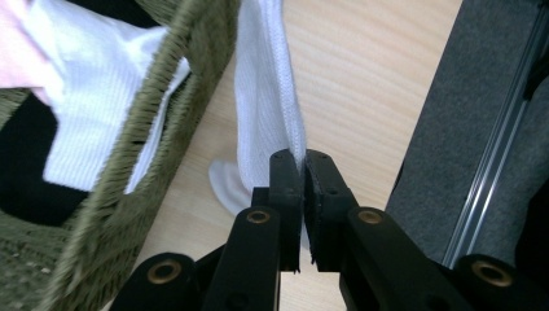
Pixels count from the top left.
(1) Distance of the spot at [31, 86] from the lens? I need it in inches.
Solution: 8.2 in
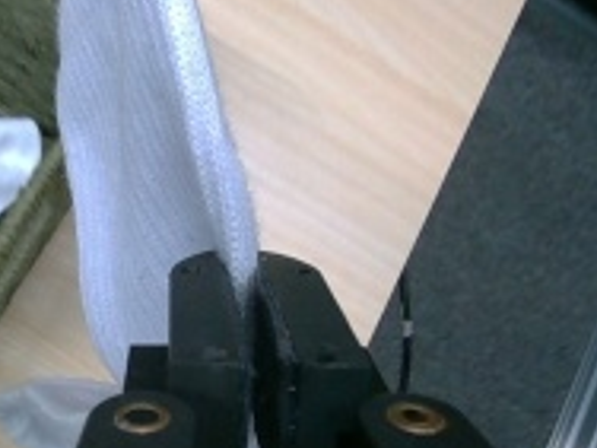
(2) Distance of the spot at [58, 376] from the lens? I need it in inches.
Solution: 13.0 in
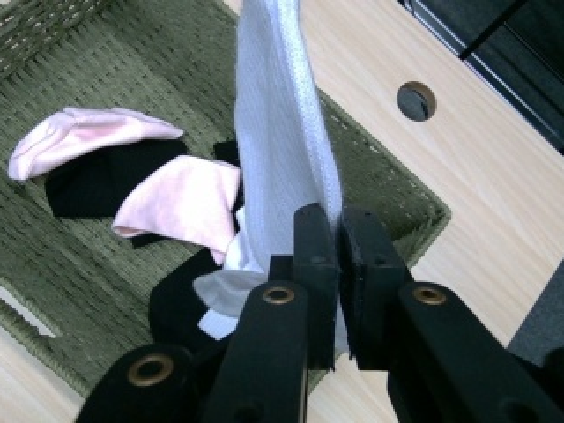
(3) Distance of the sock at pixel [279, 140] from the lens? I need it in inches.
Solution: 5.5 in
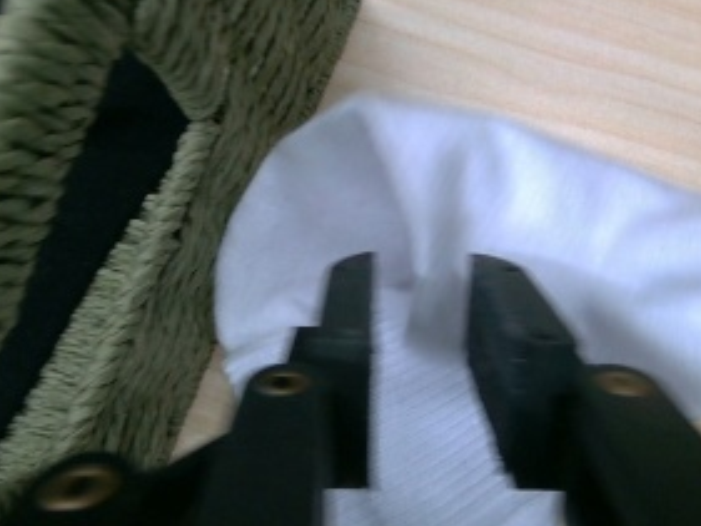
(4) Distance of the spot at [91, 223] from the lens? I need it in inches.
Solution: 7.4 in
